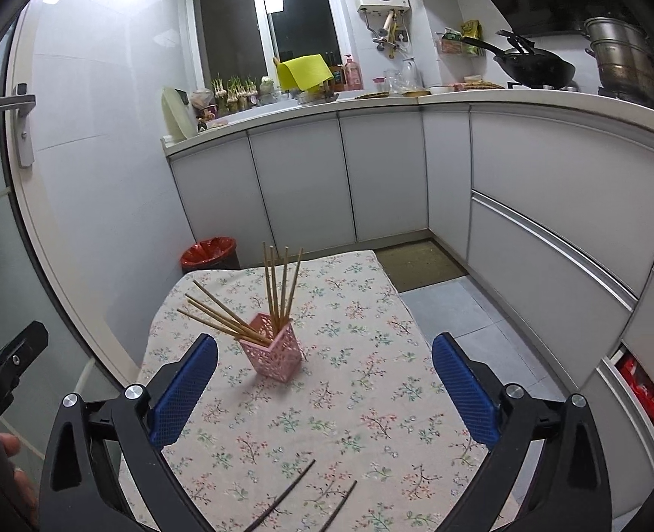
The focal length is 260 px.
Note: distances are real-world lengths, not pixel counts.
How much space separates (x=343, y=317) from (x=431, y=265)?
81.3 centimetres

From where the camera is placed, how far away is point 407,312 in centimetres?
54.2

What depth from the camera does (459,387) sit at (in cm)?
8.7

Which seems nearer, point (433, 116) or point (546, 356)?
point (546, 356)

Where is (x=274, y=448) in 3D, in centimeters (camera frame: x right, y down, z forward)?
(-8.0, 27.9, 33.0)

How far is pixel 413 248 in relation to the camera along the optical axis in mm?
1381

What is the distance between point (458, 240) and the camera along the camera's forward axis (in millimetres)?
1077

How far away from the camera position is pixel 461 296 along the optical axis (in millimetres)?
995

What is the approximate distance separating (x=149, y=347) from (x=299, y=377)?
1.263 feet

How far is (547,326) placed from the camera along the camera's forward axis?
57.8 cm

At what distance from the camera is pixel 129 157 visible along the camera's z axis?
0.713 meters

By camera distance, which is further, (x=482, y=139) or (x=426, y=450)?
(x=482, y=139)

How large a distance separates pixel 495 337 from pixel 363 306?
22.56 inches

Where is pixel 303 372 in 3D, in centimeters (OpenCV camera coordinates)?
(-4.3, 19.6, 46.0)

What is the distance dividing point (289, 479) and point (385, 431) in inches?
6.19

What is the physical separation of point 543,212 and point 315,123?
949 mm

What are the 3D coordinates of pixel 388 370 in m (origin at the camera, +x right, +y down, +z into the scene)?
(0.107, 0.182, 0.427)

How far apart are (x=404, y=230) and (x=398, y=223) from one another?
0.214 ft

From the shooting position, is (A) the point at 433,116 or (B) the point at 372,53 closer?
(A) the point at 433,116

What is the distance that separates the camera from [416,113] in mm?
1051

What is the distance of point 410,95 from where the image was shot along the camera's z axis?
120.9cm

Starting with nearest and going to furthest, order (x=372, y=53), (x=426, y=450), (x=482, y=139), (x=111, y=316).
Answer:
(x=426, y=450)
(x=111, y=316)
(x=482, y=139)
(x=372, y=53)

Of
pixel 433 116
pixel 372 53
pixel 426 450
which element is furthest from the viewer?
pixel 372 53
